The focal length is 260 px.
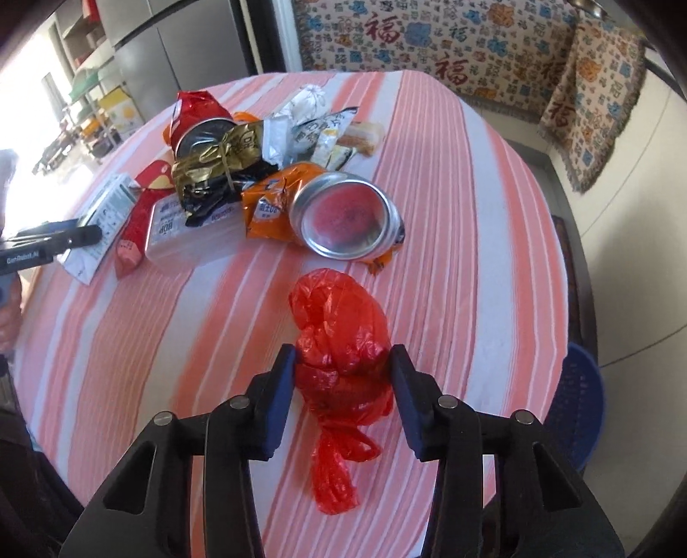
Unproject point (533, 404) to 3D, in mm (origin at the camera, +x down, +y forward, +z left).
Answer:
(80, 128, -128)

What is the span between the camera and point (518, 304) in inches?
6.13

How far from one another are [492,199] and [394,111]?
0.544 feet

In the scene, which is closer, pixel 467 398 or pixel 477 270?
pixel 467 398

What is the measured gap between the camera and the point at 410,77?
1.017ft

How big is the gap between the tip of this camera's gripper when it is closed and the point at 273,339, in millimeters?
56

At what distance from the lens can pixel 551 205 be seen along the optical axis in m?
0.757

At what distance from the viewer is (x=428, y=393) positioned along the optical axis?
8.4cm

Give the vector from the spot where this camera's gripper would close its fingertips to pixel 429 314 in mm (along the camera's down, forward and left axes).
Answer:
(-17, 31, -55)

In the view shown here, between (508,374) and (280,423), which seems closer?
(280,423)

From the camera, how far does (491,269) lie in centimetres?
16.8

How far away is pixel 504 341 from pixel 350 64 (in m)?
1.022

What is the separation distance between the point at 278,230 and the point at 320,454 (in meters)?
0.135

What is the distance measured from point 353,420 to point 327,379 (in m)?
0.025

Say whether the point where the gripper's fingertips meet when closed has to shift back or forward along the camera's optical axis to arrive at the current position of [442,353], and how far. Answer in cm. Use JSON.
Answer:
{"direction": "forward", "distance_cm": 2.0}

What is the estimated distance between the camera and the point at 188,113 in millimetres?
159

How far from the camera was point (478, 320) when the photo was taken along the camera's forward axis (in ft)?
0.507

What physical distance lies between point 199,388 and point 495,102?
112.4cm

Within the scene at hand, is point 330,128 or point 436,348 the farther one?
point 330,128

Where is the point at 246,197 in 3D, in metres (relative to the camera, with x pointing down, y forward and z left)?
(-0.055, 0.154, 0.060)

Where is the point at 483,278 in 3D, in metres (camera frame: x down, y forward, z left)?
(-0.004, 0.166, -0.099)

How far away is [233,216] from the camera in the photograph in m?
0.167

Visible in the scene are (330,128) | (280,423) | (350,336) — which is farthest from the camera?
(330,128)

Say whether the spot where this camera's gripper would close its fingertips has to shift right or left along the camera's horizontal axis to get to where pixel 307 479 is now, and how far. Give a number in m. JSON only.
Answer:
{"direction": "left", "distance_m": 0.021}

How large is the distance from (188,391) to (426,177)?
254mm

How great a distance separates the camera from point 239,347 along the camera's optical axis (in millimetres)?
163

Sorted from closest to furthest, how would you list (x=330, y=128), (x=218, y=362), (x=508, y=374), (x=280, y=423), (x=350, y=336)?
1. (x=280, y=423)
2. (x=350, y=336)
3. (x=508, y=374)
4. (x=218, y=362)
5. (x=330, y=128)
